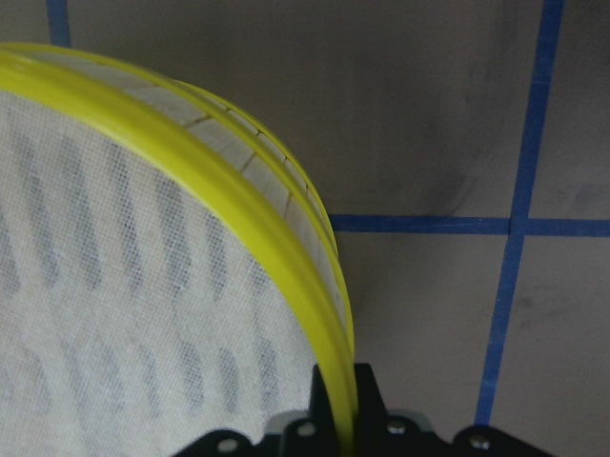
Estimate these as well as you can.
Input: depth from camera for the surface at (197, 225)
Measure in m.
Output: 0.136 m
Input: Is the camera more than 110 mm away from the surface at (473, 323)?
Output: yes
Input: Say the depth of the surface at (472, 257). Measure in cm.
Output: 25.0 cm
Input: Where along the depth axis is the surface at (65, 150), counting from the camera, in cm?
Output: 12.7 cm
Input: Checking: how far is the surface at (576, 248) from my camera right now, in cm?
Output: 24.8 cm
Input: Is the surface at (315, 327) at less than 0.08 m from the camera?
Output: no
